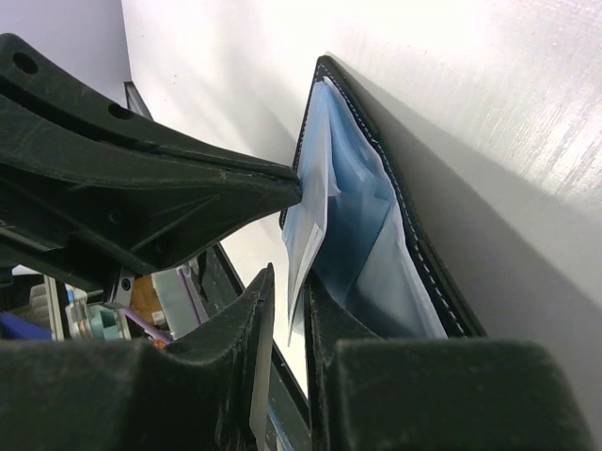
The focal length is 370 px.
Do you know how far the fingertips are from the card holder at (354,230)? 4.1 centimeters
